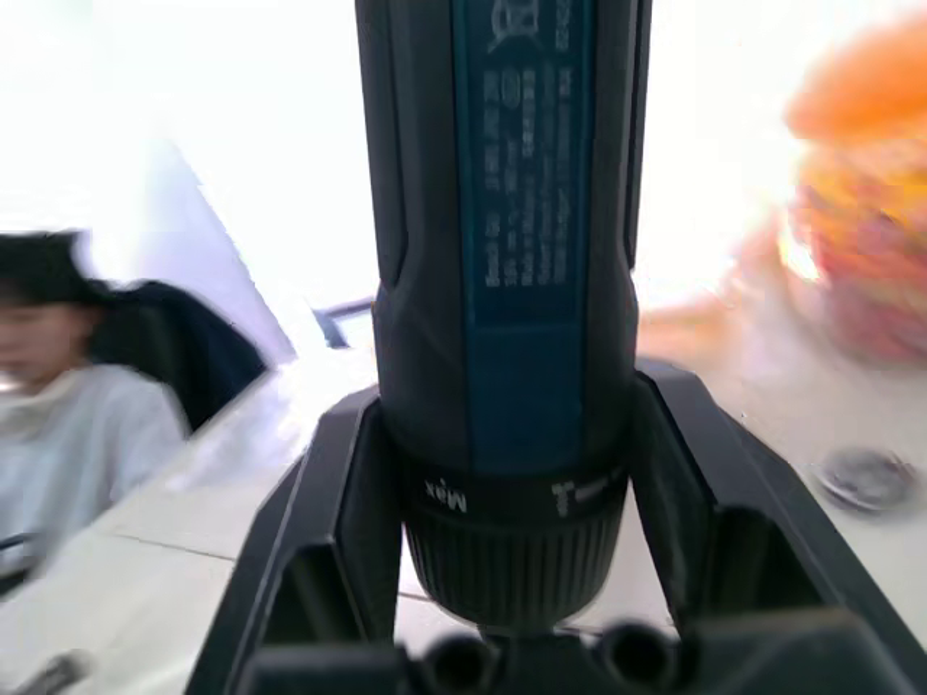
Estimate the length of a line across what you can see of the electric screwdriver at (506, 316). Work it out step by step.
Real size ≈ 3.5 cm
Opposite edges: (374, 316), (636, 316)
Size in pixels = 636 - 374 = 262 px
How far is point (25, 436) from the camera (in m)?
0.964
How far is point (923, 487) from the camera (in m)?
0.344
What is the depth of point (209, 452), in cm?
68.9
